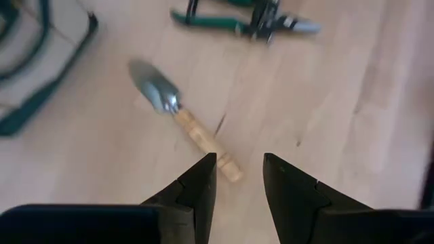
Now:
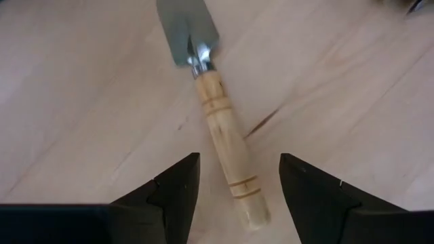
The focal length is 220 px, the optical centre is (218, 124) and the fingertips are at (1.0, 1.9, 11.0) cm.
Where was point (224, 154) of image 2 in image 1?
[206, 147]
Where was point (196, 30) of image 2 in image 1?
[163, 89]
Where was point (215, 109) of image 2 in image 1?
[191, 127]
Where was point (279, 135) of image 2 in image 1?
[232, 129]
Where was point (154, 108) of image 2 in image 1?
[155, 141]
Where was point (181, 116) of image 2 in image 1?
[173, 139]
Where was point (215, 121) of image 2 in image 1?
[194, 133]
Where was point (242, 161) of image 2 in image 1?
[217, 147]
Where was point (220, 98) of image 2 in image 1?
[192, 121]
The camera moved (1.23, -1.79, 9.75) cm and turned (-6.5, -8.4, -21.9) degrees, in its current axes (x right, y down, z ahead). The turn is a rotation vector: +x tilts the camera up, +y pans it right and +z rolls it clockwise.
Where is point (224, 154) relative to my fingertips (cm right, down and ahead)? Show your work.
Same point in image 1: (206, 147)
Lens distortion: small
Without the rotation = (206, 147) rotated by (6.5, 8.4, 21.9) degrees = (235, 123)
Shift in y = 123 − 154 = -31 px
Pixels from centre = 123 − 124 = -1 px
Depth = (focal length × move down − pixels from centre × move ahead) / shift = (220 × (-1.79) − (-1) × 9.75) / (-31) = (-393.8 − (-9.75)) / (-31) = -384.05 / (-31) = 12.4 cm
Right of the camera = (x − centre x) × depth / focal length = (224 − 218) × 12.4 / 220 = 0.3 cm
Down from the camera = (y − centre y) × depth / focal length = (154 − 124) × 12.4 / 220 = 1.7 cm
Offset = (right, down, depth) − fingertips = (0.3, 1.7, 12.4) − (1.0, 1.9, 11.0) = (-0.7, -0.2, 1.4) cm
Between the fingers? maybe
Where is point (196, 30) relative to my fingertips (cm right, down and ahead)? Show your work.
Same point in image 1: (163, 89)
Lens distortion: small
Without the rotation = (163, 89) rotated by (6.5, 8.4, 21.9) degrees = (216, 52)
Shift in y = 52 − 30 = 22 px
Pixels from centre = 52 − 124 = -72 px
Depth = (focal length × move down − pixels from centre × move ahead) / shift = (220 × (-1.79) − (-72) × 9.75) / 22 = (-393.8 − (-702)) / 22 = 308.2 / 22 = 14.0 cm
Right of the camera = (x − centre x) × depth / focal length = (196 − 218) × 14.0 / 220 = -1.4 cm
Down from the camera = (y − centre y) × depth / focal length = (30 − 124) × 14.0 / 220 = -6.0 cm
Offset = (right, down, depth) − fingertips = (-1.4, -6.0, 14.0) − (1.0, 1.9, 11.0) = (-2.4, -7.9, 3.0) cm
Between the fingers? no
